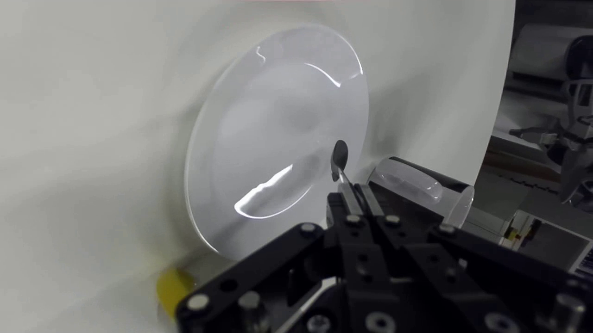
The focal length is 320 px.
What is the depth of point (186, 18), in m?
0.172
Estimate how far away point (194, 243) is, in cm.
23.6
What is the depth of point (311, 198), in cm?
31.1
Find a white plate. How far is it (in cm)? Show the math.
Pixel: (287, 103)
Opposite edges: (211, 247), (339, 35)
Apparent span = √((339 − 211)² + (247 − 35)²) = 248 px
Real span ≈ 18.1 cm
Distance = focal length × real span / apparent span = 320 × 18.1 / 248 = 23.4 cm
